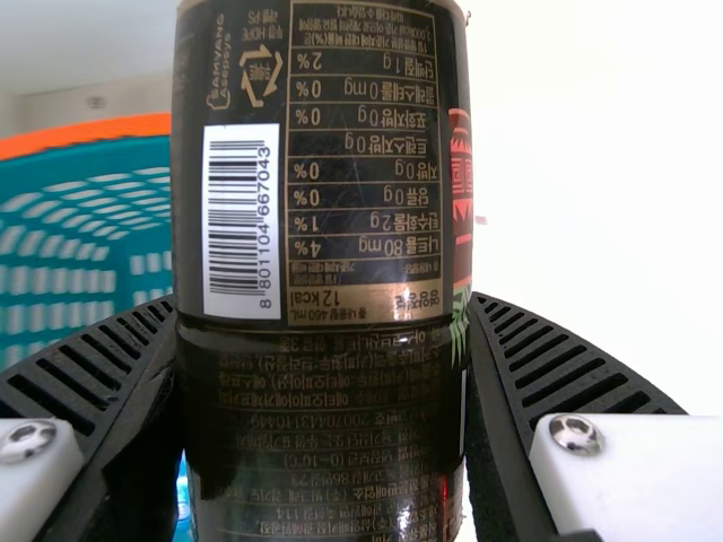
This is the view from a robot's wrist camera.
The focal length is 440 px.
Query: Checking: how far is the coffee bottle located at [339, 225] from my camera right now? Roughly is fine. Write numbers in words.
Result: Eight centimetres
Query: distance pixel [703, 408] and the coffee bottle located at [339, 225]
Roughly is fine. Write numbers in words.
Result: Thirty-three centimetres
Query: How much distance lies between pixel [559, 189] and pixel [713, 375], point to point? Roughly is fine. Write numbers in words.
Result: Sixteen centimetres
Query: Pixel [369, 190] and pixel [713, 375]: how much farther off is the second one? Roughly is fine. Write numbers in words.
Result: Twenty-one centimetres
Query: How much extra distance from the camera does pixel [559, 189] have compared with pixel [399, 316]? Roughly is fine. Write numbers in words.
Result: Twenty-two centimetres
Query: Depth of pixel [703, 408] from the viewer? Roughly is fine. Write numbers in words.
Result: Twenty-nine centimetres
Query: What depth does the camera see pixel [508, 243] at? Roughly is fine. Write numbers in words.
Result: Thirty centimetres
